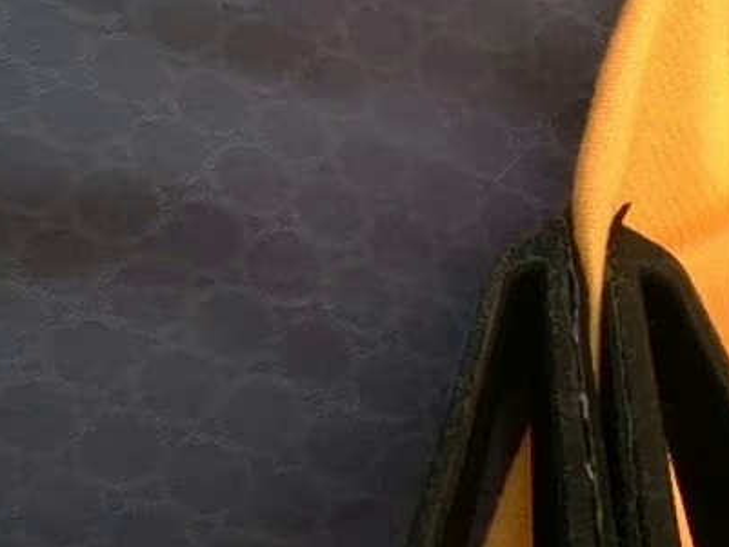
[request] Please determine how far apart the surface at x=480, y=48 and the surface at x=126, y=122 are. (Unit: centimetres) Format: JSON
[reply] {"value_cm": 3.7}
[request] Please tell me the depth of the surface at x=255, y=146 as seen from the camera. (Unit: centimetres) Format: JSON
[reply] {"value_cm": 11.9}
[request] Q: distance between the surface at x=155, y=398 and the surface at x=77, y=177 (centimetres)? Format: JSON
[reply] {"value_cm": 2.2}
[request] In this image, is the surface at x=480, y=48 over 8 cm away from the camera? Format: JSON
[reply] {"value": true}
[request] I'd like the distance from the camera to the surface at x=77, y=177. (Unit: centimetres) Format: JSON
[reply] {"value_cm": 11.4}
[request] Tell me if the surface at x=144, y=64 is beyond 21 cm from the camera. Format: JSON
[reply] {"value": false}
[request] From where this photo was taken, how far away is the surface at x=224, y=159 (centimetres)? Format: JSON
[reply] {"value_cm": 11.8}
